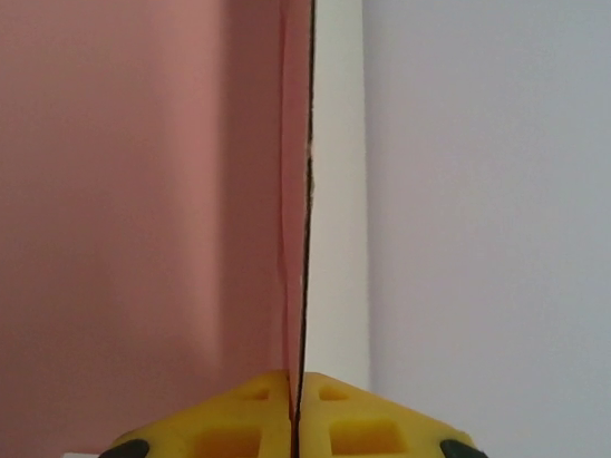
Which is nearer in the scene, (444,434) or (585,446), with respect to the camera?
(444,434)

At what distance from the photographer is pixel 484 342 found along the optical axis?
0.50m

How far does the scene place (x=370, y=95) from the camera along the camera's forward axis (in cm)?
50.6

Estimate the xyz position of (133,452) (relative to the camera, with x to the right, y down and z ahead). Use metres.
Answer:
(-0.024, 0.031, 0.060)

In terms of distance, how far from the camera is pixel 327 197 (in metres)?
0.39

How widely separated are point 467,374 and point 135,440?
51.9 centimetres

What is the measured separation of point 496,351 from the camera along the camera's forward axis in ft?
1.62

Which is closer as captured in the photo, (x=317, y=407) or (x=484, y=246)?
(x=317, y=407)

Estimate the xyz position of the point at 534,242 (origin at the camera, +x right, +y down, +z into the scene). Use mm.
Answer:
(238, 14, 457)

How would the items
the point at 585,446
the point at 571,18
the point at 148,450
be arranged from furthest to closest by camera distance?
the point at 585,446
the point at 571,18
the point at 148,450

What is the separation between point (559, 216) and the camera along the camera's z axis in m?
0.44

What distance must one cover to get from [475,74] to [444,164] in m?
0.10

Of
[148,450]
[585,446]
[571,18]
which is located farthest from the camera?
[585,446]

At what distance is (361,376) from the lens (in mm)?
492

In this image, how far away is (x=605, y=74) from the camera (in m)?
0.40

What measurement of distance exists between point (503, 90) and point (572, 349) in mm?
277

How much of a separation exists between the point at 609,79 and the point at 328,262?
30.8 centimetres

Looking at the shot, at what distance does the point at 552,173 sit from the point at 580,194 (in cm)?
3.2

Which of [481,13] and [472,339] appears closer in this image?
[481,13]

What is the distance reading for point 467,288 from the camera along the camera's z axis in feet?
1.63

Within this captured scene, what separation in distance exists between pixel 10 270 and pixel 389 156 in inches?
17.08

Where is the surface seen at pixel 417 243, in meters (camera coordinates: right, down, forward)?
(0.130, 0.017, 0.513)

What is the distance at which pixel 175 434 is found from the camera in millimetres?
66
